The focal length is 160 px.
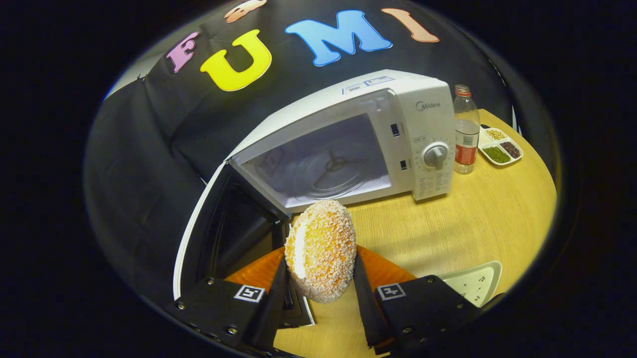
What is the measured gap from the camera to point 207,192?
0.651 ft

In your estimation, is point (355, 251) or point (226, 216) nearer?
point (355, 251)

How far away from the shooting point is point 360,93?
176 mm

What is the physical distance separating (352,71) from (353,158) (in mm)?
347

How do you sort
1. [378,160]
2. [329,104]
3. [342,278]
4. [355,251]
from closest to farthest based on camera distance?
[342,278]
[355,251]
[329,104]
[378,160]

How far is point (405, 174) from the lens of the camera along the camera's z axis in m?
0.262

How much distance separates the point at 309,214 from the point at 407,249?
218 millimetres

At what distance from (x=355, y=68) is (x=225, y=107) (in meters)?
0.533

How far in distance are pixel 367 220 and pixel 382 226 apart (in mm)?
38

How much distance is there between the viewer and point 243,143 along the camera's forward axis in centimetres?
30.2

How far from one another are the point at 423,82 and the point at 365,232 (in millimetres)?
310

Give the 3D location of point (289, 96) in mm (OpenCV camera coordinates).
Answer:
(-108, -353, 489)

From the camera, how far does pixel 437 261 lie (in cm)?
17.9

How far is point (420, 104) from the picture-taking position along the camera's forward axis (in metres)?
0.139

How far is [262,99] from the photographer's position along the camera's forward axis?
49.7 cm

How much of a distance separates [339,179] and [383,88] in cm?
25.8

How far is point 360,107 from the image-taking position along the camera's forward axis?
0.604 ft

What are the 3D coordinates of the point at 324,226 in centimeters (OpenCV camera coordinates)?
(0.4, 3.7, 11.4)

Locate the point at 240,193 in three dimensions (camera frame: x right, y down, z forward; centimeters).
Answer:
(-15.9, 2.4, 29.0)

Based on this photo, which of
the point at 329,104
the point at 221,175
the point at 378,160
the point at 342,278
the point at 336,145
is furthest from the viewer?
the point at 336,145

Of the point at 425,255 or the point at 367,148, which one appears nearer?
the point at 425,255

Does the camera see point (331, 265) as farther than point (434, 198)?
No

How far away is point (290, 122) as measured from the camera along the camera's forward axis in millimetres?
219
